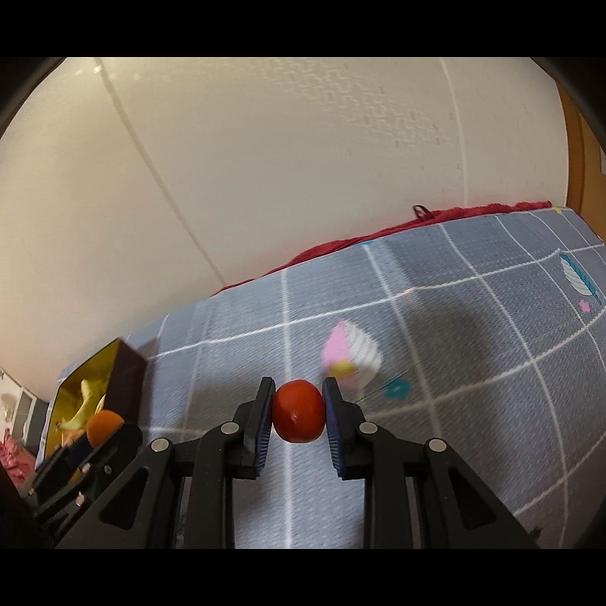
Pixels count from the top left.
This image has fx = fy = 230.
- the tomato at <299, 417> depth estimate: 3.7 in
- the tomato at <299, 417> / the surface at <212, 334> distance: 7.7 in
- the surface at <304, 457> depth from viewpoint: 5.6 in
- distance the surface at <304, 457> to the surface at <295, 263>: 9.3 in
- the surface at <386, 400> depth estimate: 5.9 in
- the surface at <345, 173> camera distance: 9.3 in
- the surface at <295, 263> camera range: 12.0 in
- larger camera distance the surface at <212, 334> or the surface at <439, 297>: the surface at <212, 334>
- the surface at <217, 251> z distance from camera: 12.2 in
